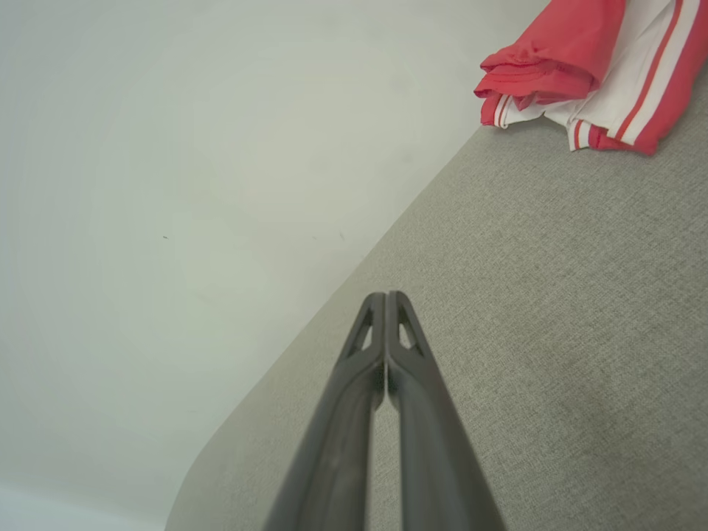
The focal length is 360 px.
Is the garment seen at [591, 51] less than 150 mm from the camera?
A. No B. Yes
A.
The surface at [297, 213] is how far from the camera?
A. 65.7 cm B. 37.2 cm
A.
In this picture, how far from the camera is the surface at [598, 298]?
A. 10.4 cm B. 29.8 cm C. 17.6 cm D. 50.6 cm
C.
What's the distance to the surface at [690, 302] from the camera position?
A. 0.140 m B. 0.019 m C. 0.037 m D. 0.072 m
A.
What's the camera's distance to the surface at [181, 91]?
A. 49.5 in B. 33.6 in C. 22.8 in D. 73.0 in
C.
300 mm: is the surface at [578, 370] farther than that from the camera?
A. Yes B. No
B.
